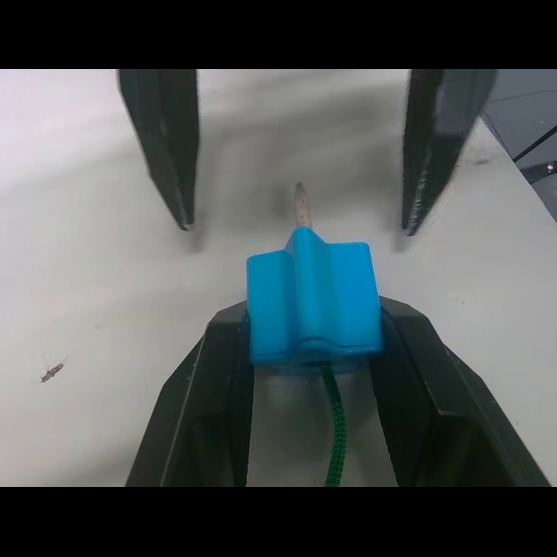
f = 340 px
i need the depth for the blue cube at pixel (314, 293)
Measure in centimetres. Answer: About 7.4 centimeters
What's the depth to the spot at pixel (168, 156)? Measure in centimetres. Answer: About 9.1 centimeters
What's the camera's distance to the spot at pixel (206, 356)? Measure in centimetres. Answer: About 6.8 centimeters
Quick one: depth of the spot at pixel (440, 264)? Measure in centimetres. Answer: About 10.9 centimeters
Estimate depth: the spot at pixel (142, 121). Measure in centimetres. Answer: About 8.6 centimeters
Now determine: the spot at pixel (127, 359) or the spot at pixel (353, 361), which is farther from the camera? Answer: The spot at pixel (127, 359)
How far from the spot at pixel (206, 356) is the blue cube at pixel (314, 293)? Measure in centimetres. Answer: About 2.6 centimeters
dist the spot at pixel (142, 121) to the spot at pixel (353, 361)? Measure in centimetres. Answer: About 8.0 centimeters
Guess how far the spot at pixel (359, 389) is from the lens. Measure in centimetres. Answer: About 9.2 centimeters
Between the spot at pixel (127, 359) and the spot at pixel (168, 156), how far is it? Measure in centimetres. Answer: About 6.2 centimeters
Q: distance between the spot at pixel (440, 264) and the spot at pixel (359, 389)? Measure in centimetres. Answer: About 4.9 centimeters
